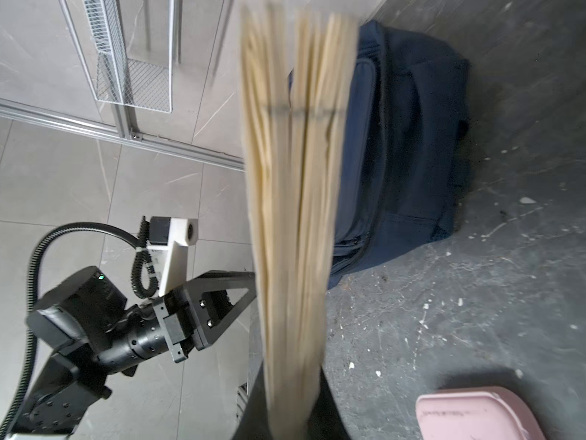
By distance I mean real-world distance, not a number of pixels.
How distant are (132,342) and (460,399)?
31.3 cm

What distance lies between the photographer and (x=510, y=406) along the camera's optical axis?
18.2cm

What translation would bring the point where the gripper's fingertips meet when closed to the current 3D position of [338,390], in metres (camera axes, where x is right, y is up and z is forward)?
(0.072, -0.195, 0.285)

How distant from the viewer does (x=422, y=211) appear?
0.240 meters

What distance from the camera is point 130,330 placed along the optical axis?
0.841 ft

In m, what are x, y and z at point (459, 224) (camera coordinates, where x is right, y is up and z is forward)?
(0.169, -0.004, 0.249)

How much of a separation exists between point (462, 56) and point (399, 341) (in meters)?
0.307

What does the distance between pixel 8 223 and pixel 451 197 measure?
0.958 metres

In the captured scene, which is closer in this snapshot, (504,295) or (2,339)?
(504,295)

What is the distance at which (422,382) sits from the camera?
265mm

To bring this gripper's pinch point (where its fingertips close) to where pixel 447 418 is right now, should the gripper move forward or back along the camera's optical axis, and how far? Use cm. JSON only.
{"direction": "forward", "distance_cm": 11.9}

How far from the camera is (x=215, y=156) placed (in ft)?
2.894

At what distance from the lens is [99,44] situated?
454 millimetres

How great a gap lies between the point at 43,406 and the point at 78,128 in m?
0.749

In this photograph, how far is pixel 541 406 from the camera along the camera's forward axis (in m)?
0.185

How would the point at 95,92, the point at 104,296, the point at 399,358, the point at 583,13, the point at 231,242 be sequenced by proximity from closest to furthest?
the point at 583,13
the point at 104,296
the point at 399,358
the point at 95,92
the point at 231,242

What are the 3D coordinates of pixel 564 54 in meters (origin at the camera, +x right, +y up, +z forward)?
(0.213, 0.121, 0.194)

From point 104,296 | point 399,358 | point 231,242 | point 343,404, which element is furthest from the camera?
point 231,242

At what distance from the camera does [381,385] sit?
1.023ft

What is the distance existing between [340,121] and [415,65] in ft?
0.798

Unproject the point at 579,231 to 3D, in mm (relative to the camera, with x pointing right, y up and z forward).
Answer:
(205, -8, 177)

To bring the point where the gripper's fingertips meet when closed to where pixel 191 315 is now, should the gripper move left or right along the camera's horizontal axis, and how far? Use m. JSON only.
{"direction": "left", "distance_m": 0.104}

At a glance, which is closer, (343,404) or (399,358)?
(399,358)

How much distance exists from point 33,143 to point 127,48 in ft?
1.444

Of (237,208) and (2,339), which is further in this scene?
(237,208)

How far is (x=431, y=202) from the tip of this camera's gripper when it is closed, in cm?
20.9

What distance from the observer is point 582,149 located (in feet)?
0.591
